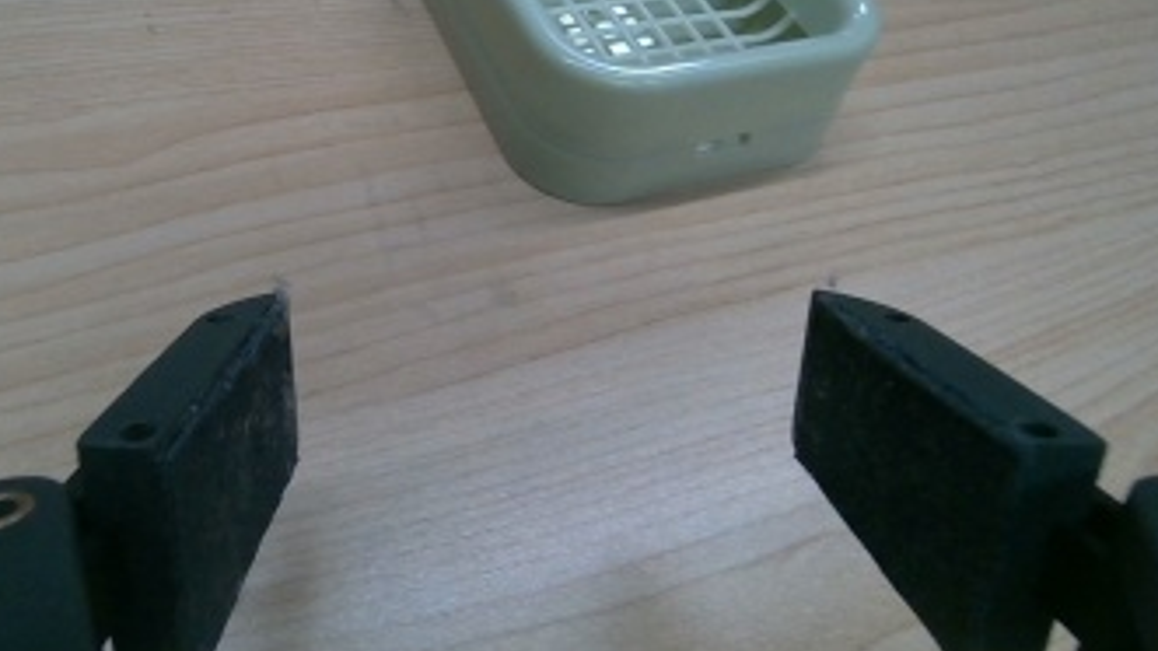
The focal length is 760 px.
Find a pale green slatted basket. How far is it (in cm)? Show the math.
Location: (655, 26)
Edge pixels: (446, 40), (872, 40)
Size in pixels = 872 − 446 = 426 px
True size ≈ 9.7 cm
Distance from the camera = focal length × true size ÷ size in pixels = 760 × 9.7 ÷ 426 = 17.3 cm
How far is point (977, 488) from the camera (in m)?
0.070
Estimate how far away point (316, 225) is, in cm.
16.0
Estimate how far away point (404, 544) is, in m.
0.125
